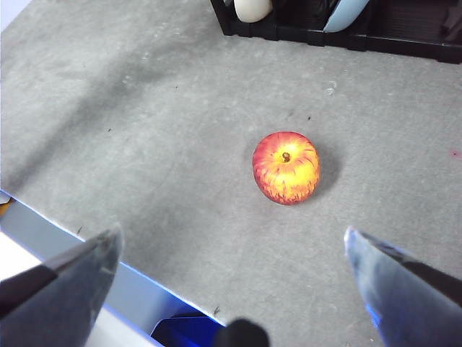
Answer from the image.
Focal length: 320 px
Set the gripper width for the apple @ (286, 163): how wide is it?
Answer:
about 2.6 inches
